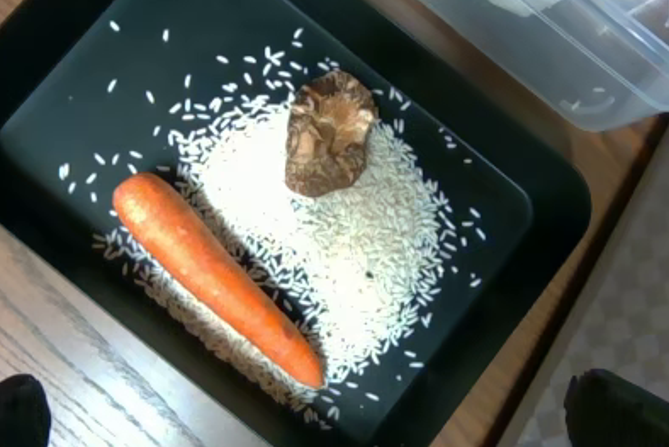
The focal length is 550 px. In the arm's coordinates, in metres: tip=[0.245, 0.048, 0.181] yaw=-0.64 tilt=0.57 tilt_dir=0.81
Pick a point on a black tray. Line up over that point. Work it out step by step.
Black tray: pixel (24, 114)
Going straight down, the gripper lands at: (278, 314)
Gap right in the image ≈ -0.133 m
Gap up in the image ≈ 0.099 m
Image right, in the arm's axes = (cos(yaw), sin(yaw)) = (cos(-0.64), sin(-0.64)) = (0.802, -0.597)
Image up, in the arm's axes = (-sin(yaw), cos(yaw)) = (0.597, 0.802)
Move = gap right × image right + gap up × image up = -0.133 × (0.802, -0.597) + 0.099 × (0.597, 0.802) = (-0.048, 0.159) m
New position = tip + move = (0.245, 0.048) + (-0.048, 0.159) = (0.197, 0.207) m
Length of the move = √((-0.048)² + 0.159²) = 0.166 m
Lined up to begin with (within 0.02 m)? 0.166 ≥ 0.02, so no
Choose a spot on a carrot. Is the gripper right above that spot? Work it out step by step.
Carrot: pixel (160, 220)
Going straight down, the gripper lands at: (278, 314)
Gap right in the image ≈ -0.054 m
Gap up in the image ≈ 0.043 m
Image right, in the arm's axes = (cos(yaw), sin(yaw)) = (cos(-0.64), sin(-0.64)) = (0.802, -0.597)
Image up, in the arm's axes = (-sin(yaw), cos(yaw)) = (0.597, 0.802)
Move = gap right × image right + gap up × image up = -0.054 × (0.802, -0.597) + 0.043 × (0.597, 0.802) = (-0.018, 0.067) m
New position = tip + move = (0.245, 0.048) + (-0.018, 0.067) = (0.227, 0.115) m
Length of the move = √((-0.018)² + 0.067²) = 0.069 m
Lined up (within 0.02 m)? 0.069 ≥ 0.02, so no
